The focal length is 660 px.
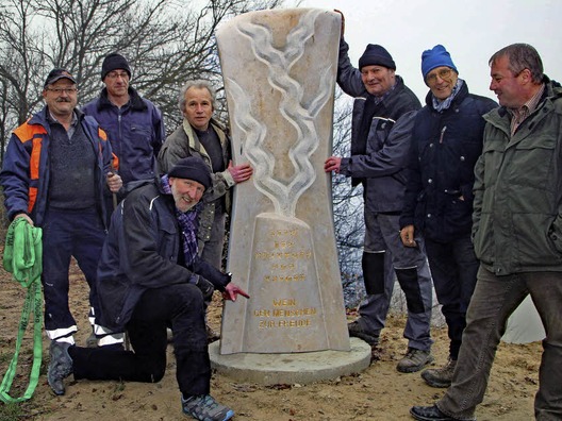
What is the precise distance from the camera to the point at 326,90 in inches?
183

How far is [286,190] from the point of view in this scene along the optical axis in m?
4.57

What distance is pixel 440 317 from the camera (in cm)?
755

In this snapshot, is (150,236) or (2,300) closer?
(150,236)

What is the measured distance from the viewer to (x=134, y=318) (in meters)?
3.88

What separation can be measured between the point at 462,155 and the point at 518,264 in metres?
0.99

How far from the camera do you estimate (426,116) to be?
4.24 metres

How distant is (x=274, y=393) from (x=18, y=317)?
11.5ft

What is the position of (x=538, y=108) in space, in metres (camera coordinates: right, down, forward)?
(1.26, -0.50, 3.19)

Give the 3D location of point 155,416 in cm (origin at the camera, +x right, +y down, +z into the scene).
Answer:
(-73, 120, 382)

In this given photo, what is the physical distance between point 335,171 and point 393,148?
1.44 ft

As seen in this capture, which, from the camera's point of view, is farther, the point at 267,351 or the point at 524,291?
the point at 267,351

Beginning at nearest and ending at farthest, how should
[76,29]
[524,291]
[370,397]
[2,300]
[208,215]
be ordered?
[524,291] < [370,397] < [208,215] < [2,300] < [76,29]

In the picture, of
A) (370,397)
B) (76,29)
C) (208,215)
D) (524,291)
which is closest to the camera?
(524,291)

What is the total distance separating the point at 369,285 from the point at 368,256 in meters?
0.23

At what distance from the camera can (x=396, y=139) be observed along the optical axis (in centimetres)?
456

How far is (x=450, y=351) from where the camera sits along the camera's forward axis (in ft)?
14.4

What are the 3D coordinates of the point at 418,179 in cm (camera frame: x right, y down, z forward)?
(91, -21, 432)

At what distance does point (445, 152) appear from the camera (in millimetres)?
4042

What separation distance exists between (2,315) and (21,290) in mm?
1359

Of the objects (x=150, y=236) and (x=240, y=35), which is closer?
(x=150, y=236)

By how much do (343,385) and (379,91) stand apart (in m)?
2.05

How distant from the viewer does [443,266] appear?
4241mm
